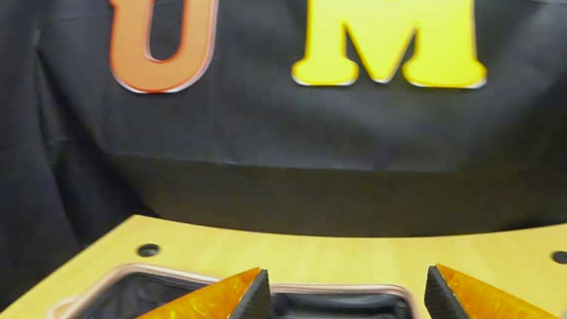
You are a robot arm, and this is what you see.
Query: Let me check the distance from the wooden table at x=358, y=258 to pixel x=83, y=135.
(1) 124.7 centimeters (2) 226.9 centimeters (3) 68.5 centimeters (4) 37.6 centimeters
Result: (3)
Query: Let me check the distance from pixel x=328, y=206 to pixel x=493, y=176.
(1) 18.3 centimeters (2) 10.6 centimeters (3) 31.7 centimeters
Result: (3)
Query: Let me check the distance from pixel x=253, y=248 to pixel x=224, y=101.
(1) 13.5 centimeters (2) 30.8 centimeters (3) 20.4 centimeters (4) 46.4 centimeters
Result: (2)
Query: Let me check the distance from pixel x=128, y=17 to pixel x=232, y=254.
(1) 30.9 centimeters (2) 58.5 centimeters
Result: (2)
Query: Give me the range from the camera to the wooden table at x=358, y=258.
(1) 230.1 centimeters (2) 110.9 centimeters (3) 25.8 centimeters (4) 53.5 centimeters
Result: (4)
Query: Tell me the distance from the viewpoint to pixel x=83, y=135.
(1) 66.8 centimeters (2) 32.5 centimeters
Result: (1)
